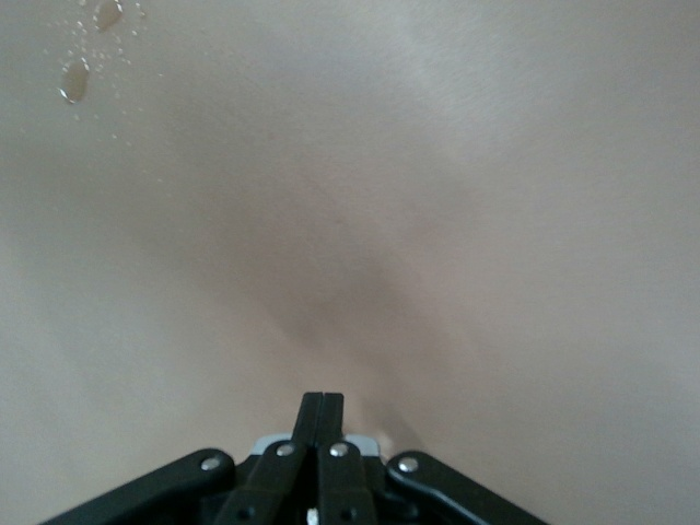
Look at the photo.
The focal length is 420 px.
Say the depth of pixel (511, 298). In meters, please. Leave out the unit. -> 0.179
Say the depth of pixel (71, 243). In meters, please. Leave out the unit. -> 0.272
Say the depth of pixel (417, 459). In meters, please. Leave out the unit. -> 0.109
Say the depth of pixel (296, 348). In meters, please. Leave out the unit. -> 0.217
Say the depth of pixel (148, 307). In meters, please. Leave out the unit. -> 0.252
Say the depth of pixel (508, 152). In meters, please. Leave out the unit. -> 0.176
